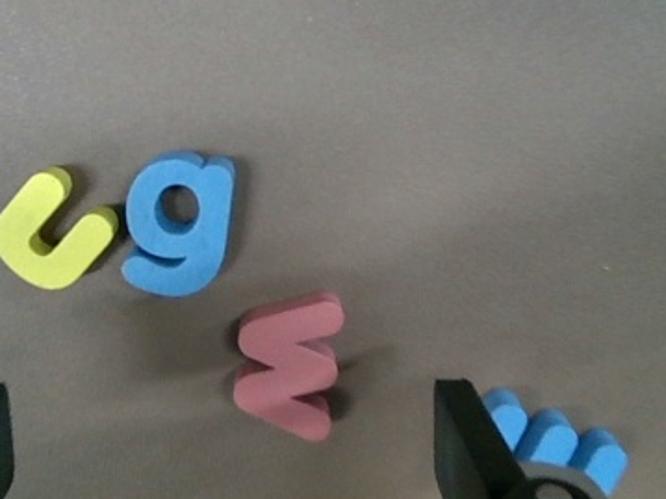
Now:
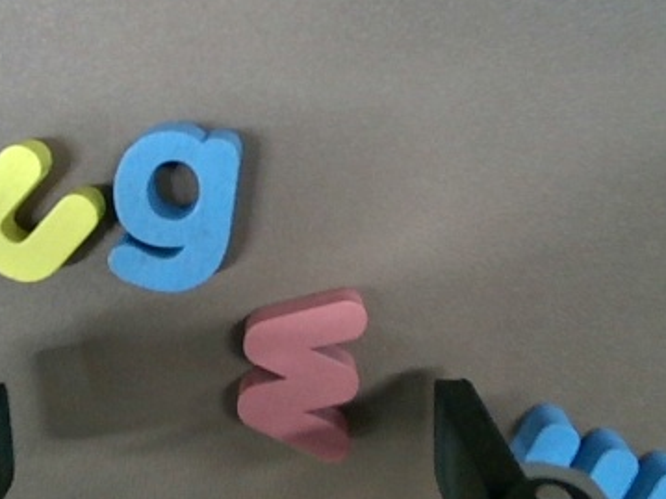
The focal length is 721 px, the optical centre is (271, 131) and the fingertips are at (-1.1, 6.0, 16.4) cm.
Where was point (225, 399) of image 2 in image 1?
[223, 388]
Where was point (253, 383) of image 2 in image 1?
[246, 373]
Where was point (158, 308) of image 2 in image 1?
[164, 309]
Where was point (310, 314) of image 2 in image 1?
[296, 313]
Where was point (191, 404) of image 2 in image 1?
[193, 392]
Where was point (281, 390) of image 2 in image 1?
[271, 379]
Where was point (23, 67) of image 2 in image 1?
[46, 105]
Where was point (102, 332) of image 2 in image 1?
[115, 330]
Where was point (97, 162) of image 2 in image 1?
[110, 185]
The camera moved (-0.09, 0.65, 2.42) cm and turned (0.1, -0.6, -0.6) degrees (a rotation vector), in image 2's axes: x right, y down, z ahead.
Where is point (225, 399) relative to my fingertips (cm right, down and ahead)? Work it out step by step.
In image 1: (223, 388)
Lens distortion: small
With the camera's turn undone = (223, 388) rotated by (-0.1, 0.6, 0.6) degrees = (228, 389)
Shift in y = 389 - 399 = -10 px
Pixels from centre = 389 - 131 = 258 px
Depth = (focal length · move down - pixels from centre · move ahead) / shift = (721 · 0.65 - 258 · 2.42) / (-10) = (468.65 - 624.36) / (-10) = -155.71 / (-10) = 15.6 cm
Right of the camera = (x - centre x) · depth / focal length = (225 - 271) · 15.6 / 721 = -1.0 cm
Down from the camera = (y - centre y) · depth / focal length = (399 - 131) · 15.6 / 721 = 5.8 cm
Offset = (right, down, depth) - fingertips = (-1.0, 5.8, 15.6) - (-1.1, 6.0, 16.4) = (0.1, -0.2, -0.8) cm
Would the fingertips close on that exact spot? yes
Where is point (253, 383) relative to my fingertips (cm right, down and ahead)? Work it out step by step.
In image 1: (246, 373)
Lens distortion: small
With the camera's turn undone = (246, 373) rotated by (-0.1, 0.6, 0.6) degrees = (251, 374)
Shift in y = 374 - 383 = -9 px, too small to triangulate
Depth ≈ 15.0 cm
Right of the camera = (x - centre x) · depth / focal length = (253 - 271) · 15.0 / 721 = -0.4 cm
Down from the camera = (y - centre y) · depth / focal length = (383 - 131) · 15.0 / 721 = 5.2 cm
Offset = (right, down, depth) - fingertips = (-0.4, 5.2, 15.0) - (-1.1, 6.0, 16.4) = (0.7, -0.8, -1.4) cm
Would the fingertips close on that exact spot? yes
